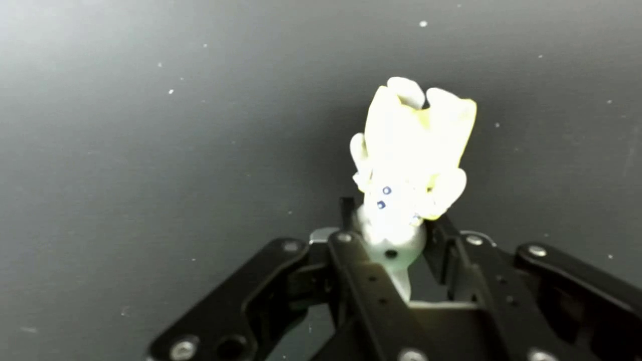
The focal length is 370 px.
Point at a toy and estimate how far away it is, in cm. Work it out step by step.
Position in the image: (414, 146)
Endpoints: (352, 156), (450, 205)
Size in the image = sqrt((450 - 352)**2 + (205 - 156)**2) = 110 px
True size ~ 4.5 cm
Distance from the camera = focal length * true size / size in the image = 370 * 4.5 / 110 = 15.1 cm
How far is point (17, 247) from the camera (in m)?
0.22
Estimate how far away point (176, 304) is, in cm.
22.9
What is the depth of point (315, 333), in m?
0.23
